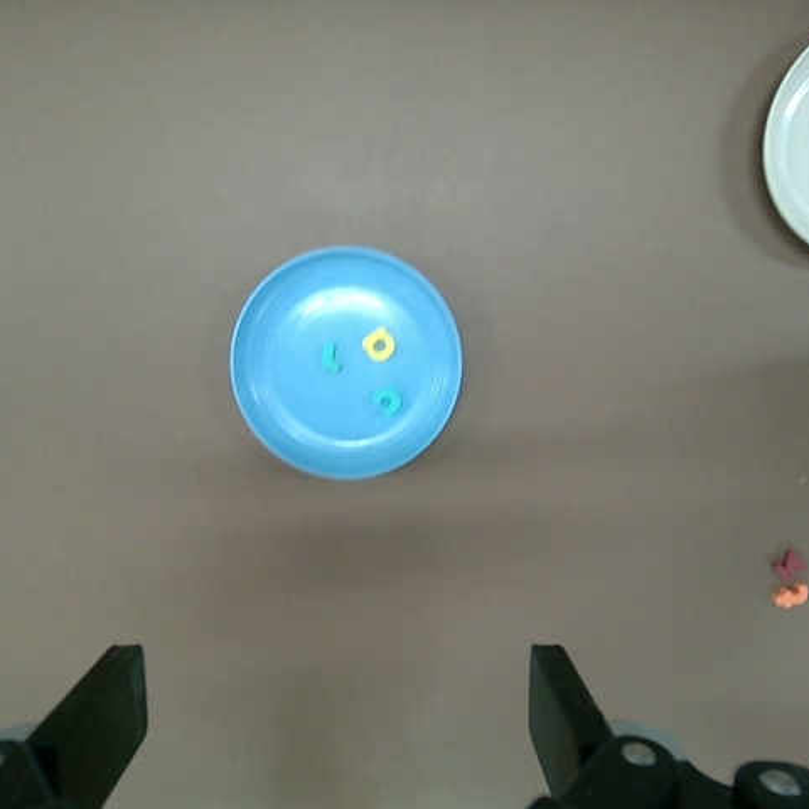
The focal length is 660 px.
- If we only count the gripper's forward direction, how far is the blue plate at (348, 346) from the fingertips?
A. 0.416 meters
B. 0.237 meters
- A.
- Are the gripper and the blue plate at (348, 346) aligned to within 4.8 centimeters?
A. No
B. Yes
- A.
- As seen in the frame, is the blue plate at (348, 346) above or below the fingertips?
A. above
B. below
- A.
